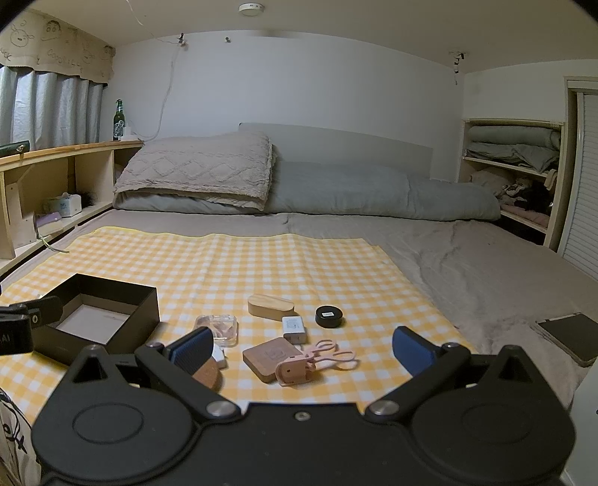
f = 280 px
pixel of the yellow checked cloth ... x=231, y=261
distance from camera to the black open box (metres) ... 0.419
